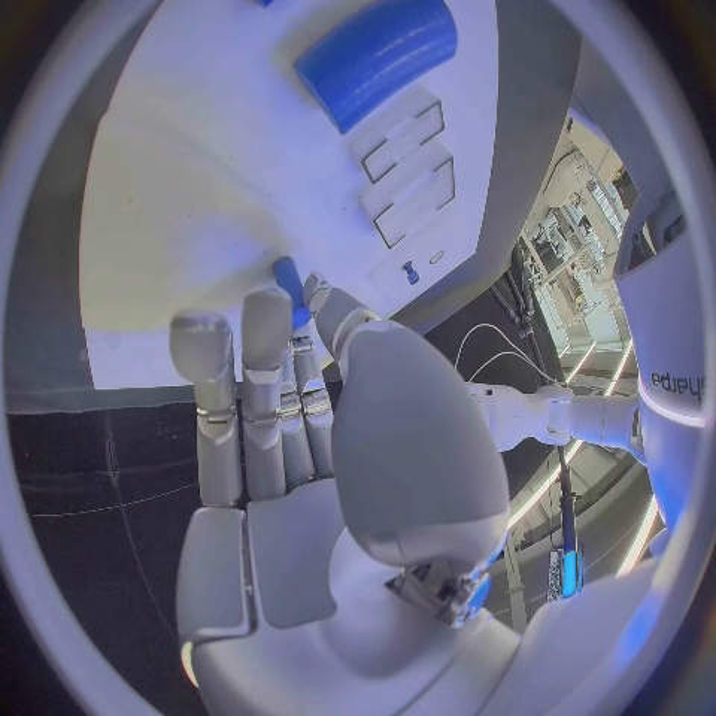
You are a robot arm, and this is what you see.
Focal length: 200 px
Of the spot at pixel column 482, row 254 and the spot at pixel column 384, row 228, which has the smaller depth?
spot at pixel column 384, row 228
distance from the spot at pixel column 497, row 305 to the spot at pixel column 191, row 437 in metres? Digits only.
1.17
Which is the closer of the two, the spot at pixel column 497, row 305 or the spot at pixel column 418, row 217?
spot at pixel column 418, row 217
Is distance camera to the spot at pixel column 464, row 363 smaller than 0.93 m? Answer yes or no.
Yes.
